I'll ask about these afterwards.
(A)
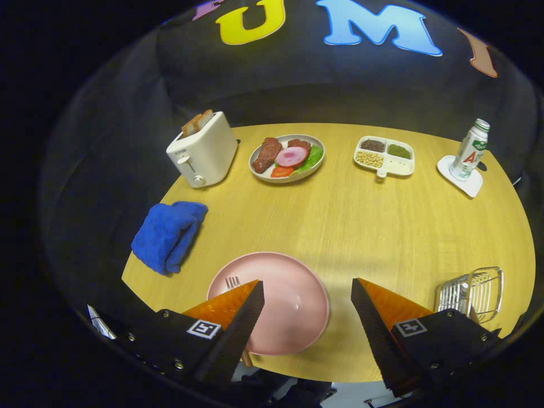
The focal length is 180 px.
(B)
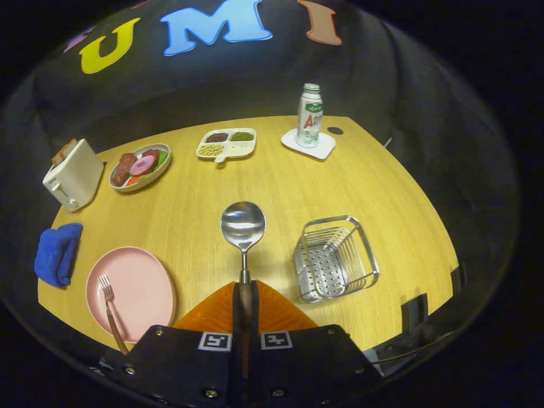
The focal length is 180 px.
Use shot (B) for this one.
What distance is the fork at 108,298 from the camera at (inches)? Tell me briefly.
7.0in, roughly.
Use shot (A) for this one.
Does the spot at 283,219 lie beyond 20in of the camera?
No.
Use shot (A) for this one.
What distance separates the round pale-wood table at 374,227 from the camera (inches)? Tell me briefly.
Looks like 11.6in.
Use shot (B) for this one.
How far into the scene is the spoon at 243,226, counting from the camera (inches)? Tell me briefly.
It's about 6.6in away.
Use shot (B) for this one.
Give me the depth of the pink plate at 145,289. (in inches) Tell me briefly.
The depth is 8.4in.
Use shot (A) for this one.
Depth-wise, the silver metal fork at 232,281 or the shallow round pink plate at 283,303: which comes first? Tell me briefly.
Looks like the shallow round pink plate.
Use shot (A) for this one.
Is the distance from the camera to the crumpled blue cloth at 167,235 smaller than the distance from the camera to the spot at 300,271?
No.
